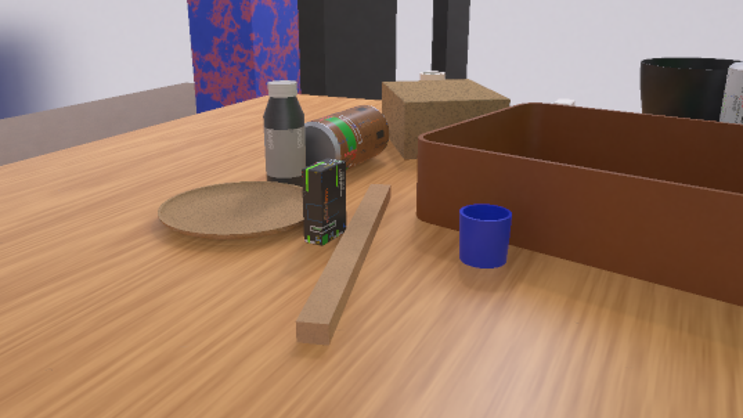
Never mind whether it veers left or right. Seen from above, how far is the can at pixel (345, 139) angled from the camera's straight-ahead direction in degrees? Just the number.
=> 29
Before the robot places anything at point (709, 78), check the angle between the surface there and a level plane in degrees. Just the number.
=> 85
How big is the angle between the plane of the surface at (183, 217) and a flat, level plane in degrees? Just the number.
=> 2
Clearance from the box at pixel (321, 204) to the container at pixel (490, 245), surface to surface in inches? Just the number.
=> 4.1
